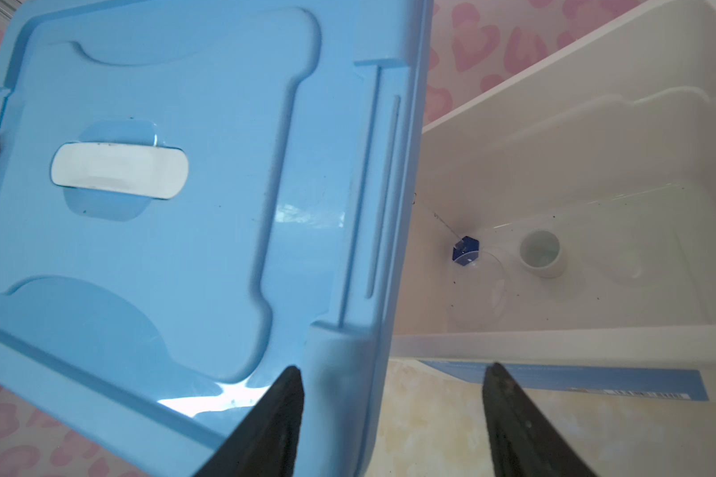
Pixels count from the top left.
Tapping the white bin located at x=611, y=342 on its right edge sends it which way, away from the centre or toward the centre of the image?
Toward the centre.

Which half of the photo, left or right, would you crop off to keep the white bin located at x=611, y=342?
Left.

